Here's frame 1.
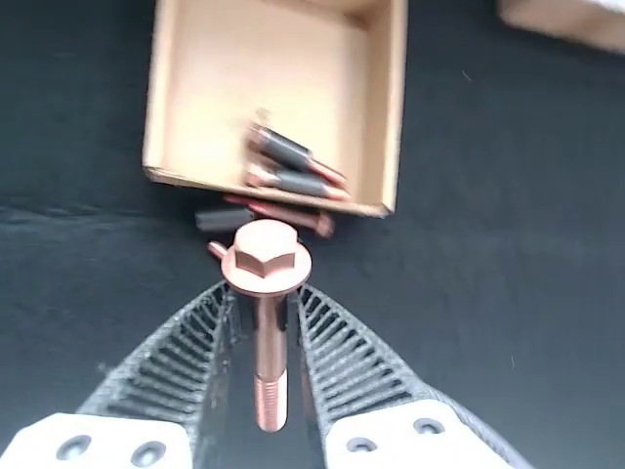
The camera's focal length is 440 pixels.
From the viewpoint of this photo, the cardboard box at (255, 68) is 35.2 centimeters away.
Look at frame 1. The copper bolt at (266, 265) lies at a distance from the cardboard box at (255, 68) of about 27.5 centimeters.
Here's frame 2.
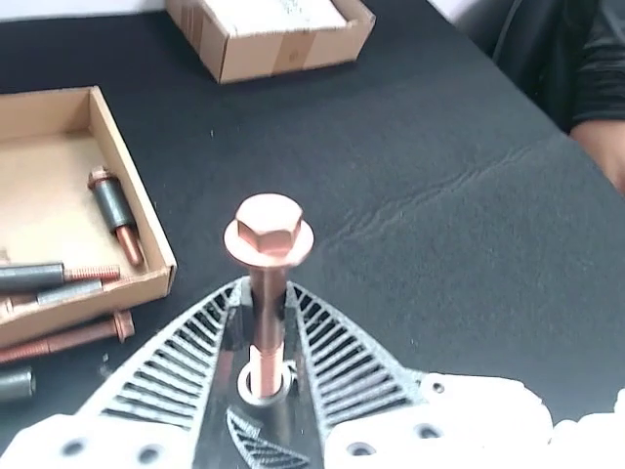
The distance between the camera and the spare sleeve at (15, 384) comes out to 26.2 centimeters.
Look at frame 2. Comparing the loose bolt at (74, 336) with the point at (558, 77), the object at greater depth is the point at (558, 77).
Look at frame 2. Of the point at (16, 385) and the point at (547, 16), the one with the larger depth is the point at (547, 16).
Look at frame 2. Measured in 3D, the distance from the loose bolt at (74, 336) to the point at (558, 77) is 93.3 centimeters.
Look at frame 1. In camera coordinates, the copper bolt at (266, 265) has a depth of 11.6 centimeters.
